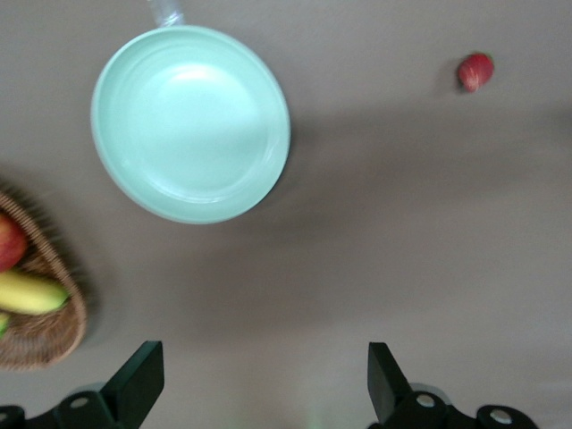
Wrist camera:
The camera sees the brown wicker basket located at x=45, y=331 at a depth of 18.4 inches.
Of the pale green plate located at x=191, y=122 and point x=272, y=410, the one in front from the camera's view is the pale green plate located at x=191, y=122.
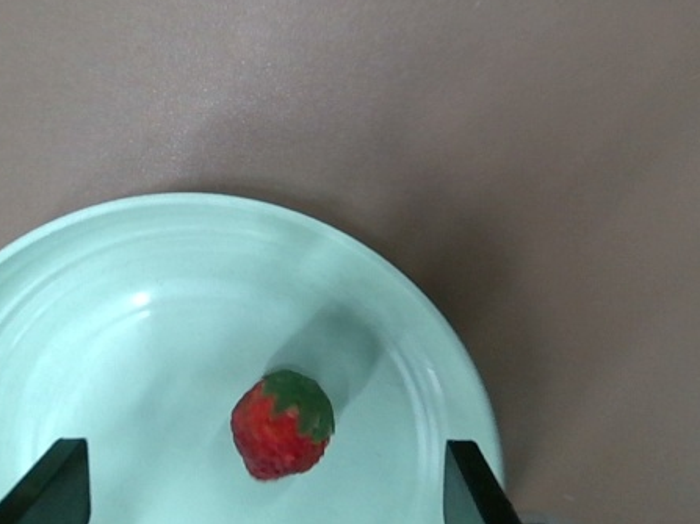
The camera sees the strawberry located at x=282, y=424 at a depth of 7.3 inches.
